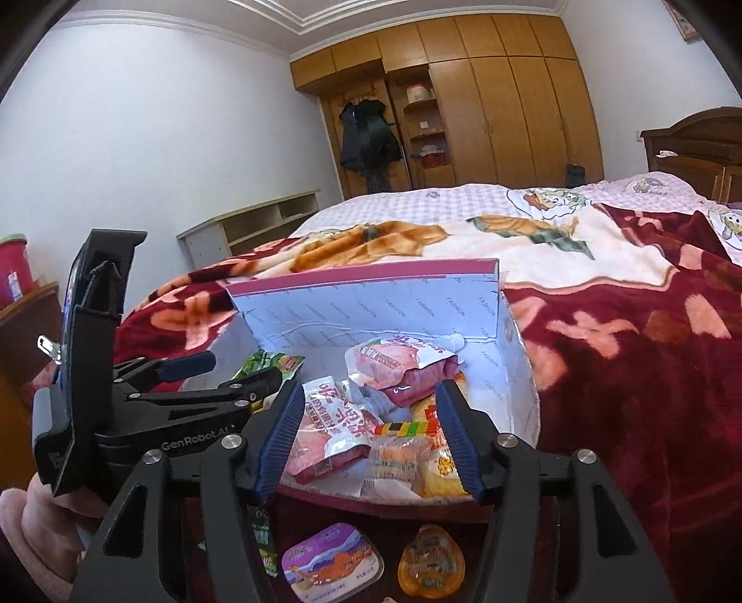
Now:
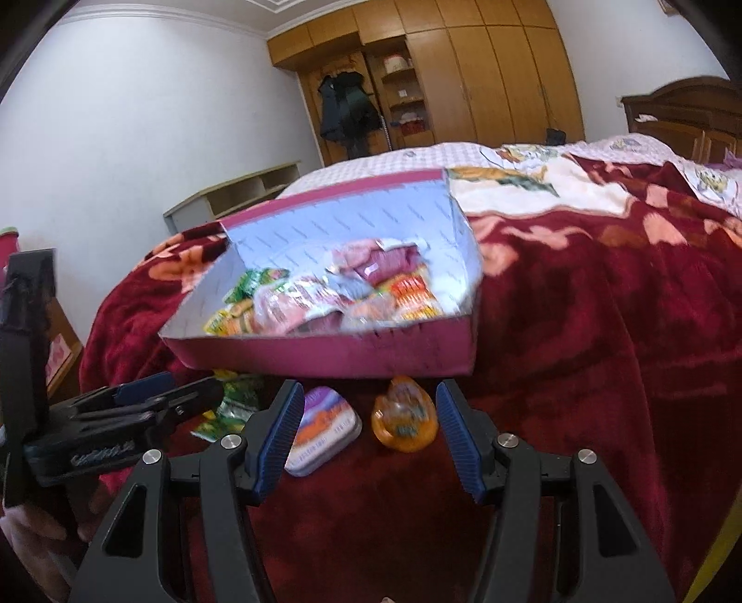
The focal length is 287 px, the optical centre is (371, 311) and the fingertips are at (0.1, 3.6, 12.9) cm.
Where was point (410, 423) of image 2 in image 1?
[437, 577]
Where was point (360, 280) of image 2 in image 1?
[389, 400]
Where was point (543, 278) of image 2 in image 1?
[595, 401]
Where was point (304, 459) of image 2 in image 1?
[324, 598]
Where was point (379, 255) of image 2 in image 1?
[414, 375]
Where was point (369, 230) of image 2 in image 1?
[399, 319]
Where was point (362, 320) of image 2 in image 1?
[392, 467]
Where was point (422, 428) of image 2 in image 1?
[449, 580]
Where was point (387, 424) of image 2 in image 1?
[413, 577]
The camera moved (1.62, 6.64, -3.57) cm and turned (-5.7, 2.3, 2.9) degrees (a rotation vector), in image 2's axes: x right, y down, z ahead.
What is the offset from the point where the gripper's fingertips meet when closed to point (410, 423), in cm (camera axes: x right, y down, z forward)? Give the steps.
In image 1: (437, 577)
Lens distortion: too large to triangulate
Depth by eye ≈ 15.1 cm
Right of the camera ≈ 2.2 cm
Down from the camera ≈ 6.3 cm
Offset = (right, down, depth) - fingertips = (2.2, 6.3, 15.1) - (0.1, 3.6, 12.9) = (2.1, 2.7, 2.2) cm
Between the fingers? no
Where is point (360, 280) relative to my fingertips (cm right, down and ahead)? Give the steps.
In image 1: (389, 400)
Lens distortion: small
Corrected for the turn = (389, 400) rotated by (5.7, -2.3, -2.9) degrees = (381, 369)
Parallax in y = 369 - 280 = 89 px
Pixels from centre = 369 - 311 = 58 px
Depth = (focal length * move down - pixels from centre * move ahead) / parallax = (287 * 6.64 - 58 * (-3.57)) / 89 = (1905.68 - (-207.06)) / 89 = 2112.74 / 89 = 23.7 cm
Right of the camera = (x - centre x) * depth / focal length = (360 - 371) * 23.7 / 287 = -0.9 cm
Down from the camera = (y - centre y) * depth / focal length = (280 - 311) * 23.7 / 287 = -2.6 cm
Offset = (right, down, depth) - fingertips = (-0.9, -2.6, 23.7) - (0.1, 3.6, 12.9) = (-1.0, -6.2, 10.8) cm
Between the fingers? no
